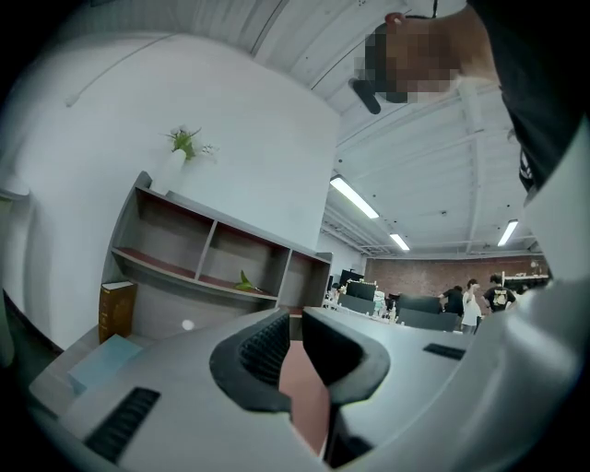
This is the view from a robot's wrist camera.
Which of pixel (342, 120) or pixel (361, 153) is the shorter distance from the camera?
pixel (342, 120)
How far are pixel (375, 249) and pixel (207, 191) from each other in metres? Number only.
5.23
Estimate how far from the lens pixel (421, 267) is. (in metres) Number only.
3.42
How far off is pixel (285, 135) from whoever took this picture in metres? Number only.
0.78
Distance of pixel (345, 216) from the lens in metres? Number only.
3.31
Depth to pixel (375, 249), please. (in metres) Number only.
4.54
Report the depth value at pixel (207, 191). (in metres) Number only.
0.54
